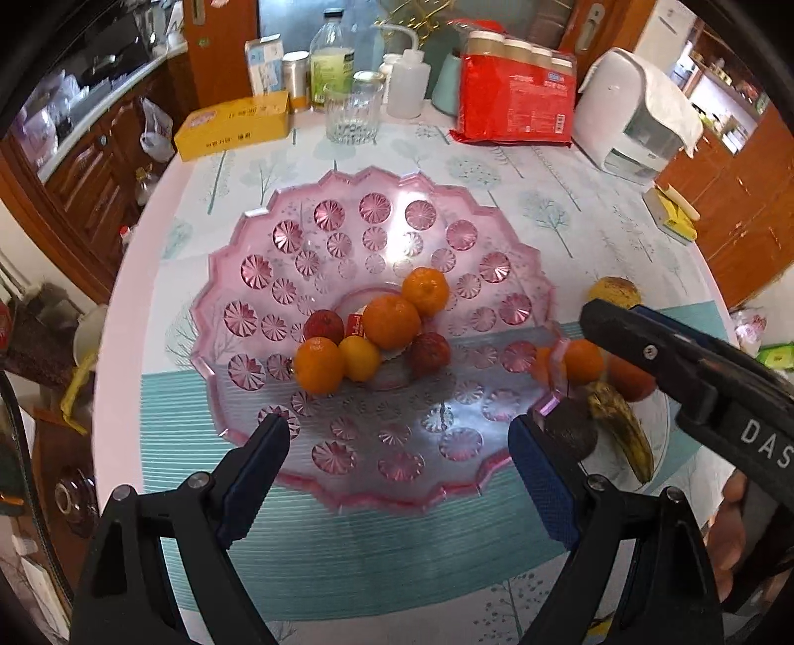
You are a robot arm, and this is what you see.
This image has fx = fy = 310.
Starting from the middle of the photo, should the arm slide left or right to touch the yellow box @ (243, 122)?
A: right
B: left

B

Using clock directions with 12 straight ahead, is the yellow box @ (243, 122) nearer 3 o'clock or 9 o'clock for someone behind the camera facing the same way?
A: 3 o'clock
B: 9 o'clock

B

